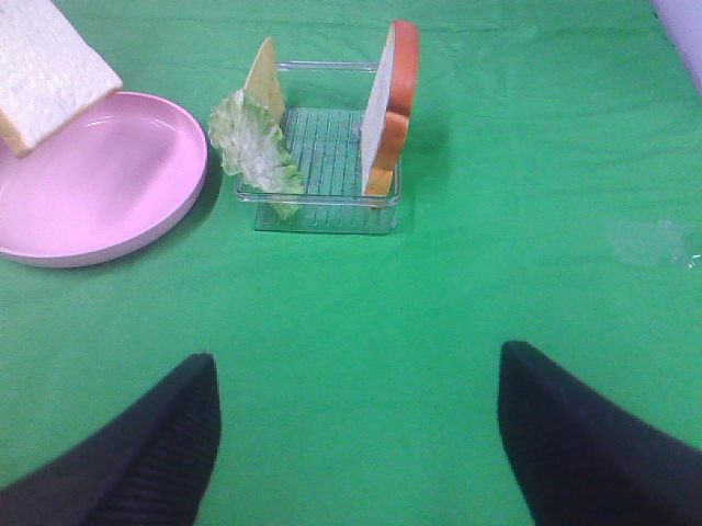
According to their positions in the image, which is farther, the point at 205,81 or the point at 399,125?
the point at 205,81

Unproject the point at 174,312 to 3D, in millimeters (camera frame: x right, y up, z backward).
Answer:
(-133, -53, -415)

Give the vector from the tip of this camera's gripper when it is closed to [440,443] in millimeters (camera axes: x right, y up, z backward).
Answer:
(56, -96, -230)

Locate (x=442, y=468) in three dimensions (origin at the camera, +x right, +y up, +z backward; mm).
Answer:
(56, -140, -340)

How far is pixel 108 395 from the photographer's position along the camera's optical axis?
0.37 meters

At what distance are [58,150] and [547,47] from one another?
0.54 meters

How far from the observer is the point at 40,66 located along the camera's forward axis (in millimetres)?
395

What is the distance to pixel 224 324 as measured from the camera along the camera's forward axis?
1.335 feet

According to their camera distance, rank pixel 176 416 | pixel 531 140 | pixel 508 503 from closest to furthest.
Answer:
1. pixel 176 416
2. pixel 508 503
3. pixel 531 140

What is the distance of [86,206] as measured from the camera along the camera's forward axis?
1.554 ft

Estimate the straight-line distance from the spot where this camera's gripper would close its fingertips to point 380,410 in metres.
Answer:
0.26

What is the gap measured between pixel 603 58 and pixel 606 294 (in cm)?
33.5

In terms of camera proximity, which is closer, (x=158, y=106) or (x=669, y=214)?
(x=669, y=214)

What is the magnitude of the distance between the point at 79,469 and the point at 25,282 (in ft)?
1.38

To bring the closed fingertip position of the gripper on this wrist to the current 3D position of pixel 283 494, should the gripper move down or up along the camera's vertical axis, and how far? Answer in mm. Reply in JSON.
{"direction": "down", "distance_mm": 120}

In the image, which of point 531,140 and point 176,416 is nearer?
point 176,416

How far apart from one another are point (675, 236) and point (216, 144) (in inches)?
15.00

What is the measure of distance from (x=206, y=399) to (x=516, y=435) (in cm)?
6.2

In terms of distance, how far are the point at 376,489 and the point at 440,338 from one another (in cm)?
11.4

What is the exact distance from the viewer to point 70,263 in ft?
1.40

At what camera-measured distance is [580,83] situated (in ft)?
1.96

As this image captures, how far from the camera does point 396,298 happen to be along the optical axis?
0.42m

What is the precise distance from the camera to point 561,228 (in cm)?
46.5

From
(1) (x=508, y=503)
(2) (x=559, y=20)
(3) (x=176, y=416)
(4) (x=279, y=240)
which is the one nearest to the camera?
(3) (x=176, y=416)

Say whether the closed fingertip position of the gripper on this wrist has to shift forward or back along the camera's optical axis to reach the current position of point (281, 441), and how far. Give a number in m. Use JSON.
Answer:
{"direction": "forward", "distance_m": 0.232}

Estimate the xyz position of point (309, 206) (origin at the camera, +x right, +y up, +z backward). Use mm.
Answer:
(-33, 29, -441)

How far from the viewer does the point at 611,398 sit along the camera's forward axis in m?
0.37
